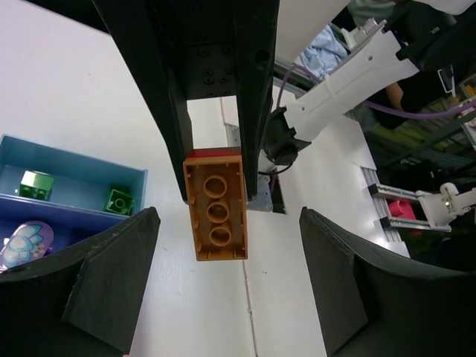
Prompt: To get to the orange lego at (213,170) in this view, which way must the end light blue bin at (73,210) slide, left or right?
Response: right

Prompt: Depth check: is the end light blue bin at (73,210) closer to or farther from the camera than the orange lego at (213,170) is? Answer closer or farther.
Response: farther

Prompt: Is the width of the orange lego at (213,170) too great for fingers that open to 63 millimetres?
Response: no

